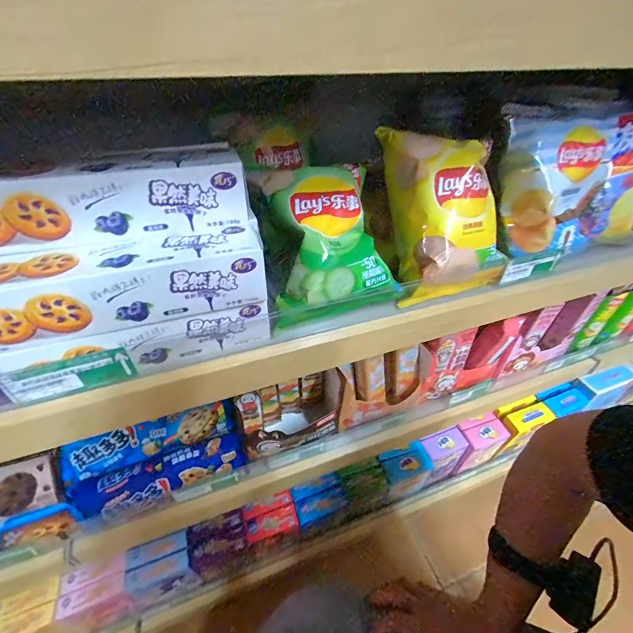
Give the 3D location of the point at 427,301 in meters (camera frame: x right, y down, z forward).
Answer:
(0.138, -0.019, 0.414)

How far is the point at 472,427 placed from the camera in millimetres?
718

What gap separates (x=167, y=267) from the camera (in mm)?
266

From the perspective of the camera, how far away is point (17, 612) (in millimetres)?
473

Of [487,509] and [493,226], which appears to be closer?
[493,226]

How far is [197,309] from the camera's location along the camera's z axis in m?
0.30

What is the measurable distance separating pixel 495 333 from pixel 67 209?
0.59 metres

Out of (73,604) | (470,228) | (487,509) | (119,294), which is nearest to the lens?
(119,294)

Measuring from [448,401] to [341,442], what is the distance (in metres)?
0.22

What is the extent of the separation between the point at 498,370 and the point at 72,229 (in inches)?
25.91

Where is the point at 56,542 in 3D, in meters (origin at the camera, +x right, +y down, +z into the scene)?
(-0.341, 0.297, 0.436)

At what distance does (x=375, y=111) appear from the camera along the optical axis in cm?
36.6

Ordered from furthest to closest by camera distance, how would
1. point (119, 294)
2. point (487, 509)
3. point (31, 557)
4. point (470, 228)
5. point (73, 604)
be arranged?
1. point (487, 509)
2. point (73, 604)
3. point (31, 557)
4. point (470, 228)
5. point (119, 294)

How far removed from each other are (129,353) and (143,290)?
0.07m

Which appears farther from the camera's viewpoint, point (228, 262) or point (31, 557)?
point (31, 557)

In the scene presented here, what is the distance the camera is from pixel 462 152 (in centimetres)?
37.7

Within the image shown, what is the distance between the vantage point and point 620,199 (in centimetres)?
49.8

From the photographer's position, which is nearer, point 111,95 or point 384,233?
point 111,95

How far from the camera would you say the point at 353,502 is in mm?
661

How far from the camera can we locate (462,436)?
70.2 centimetres

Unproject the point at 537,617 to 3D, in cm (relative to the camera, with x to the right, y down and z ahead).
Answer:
(30.4, 41.3, 45.6)

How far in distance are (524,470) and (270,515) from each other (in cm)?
42.3

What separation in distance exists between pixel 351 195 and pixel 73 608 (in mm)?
690
